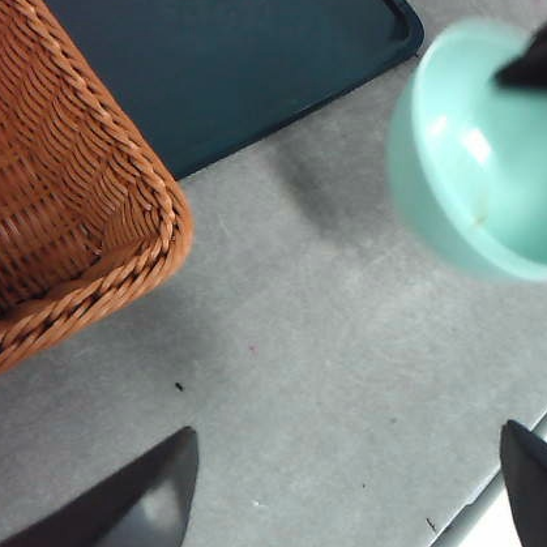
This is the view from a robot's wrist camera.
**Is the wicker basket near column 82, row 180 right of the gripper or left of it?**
left

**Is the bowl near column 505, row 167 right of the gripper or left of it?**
right

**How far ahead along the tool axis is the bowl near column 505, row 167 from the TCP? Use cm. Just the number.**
24.8

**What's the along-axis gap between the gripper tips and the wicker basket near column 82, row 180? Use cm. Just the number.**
18.9

